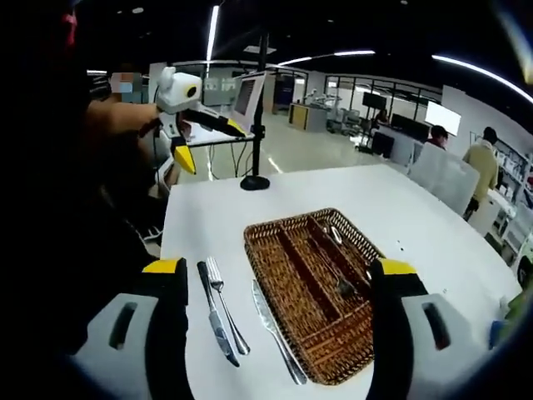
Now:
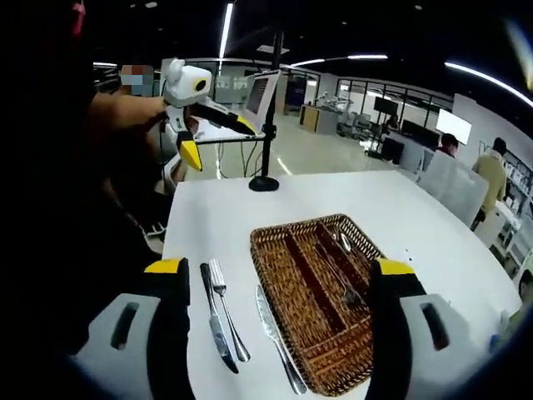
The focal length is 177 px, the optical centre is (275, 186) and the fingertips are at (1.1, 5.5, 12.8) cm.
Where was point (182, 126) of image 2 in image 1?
[176, 131]
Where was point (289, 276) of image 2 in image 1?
[283, 270]
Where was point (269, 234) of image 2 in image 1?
[262, 230]
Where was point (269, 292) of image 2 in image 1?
[264, 285]
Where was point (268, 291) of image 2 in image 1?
[263, 284]
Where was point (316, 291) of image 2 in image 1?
[310, 282]
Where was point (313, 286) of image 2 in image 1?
[306, 277]
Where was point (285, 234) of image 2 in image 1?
[277, 230]
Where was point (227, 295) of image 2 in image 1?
[225, 291]
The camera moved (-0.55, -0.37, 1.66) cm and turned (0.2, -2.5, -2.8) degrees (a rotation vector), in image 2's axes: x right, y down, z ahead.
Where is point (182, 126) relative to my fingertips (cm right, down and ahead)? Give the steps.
Match in image 1: (176, 131)
Lens distortion: too large to triangulate
Depth ≈ 24.0 cm
Right of the camera ≈ -14.6 cm
Down from the camera ≈ -9.4 cm
From the fingertips = (right, down, depth) - fingertips = (-14.6, -9.4, 24.0) - (1.1, 5.5, 12.8) = (-15.7, -14.9, 11.2) cm
Is that point where the fingertips would close? no
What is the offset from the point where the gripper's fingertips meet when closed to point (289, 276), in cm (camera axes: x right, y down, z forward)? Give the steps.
Match in image 1: (283, 270)
Lens distortion: small
Without the rotation = (283, 270) rotated by (-0.2, 2.5, 2.8) degrees = (287, 271)
Shift in y = 271 - 276 = -5 px, too small to triangulate
Depth ≈ 31.4 cm
Right of the camera ≈ 2.7 cm
Down from the camera ≈ 17.8 cm
From the fingertips = (right, down, depth) - fingertips = (2.7, 17.8, 31.4) - (1.1, 5.5, 12.8) = (1.6, 12.3, 18.6) cm
Is that point where the fingertips would close? no
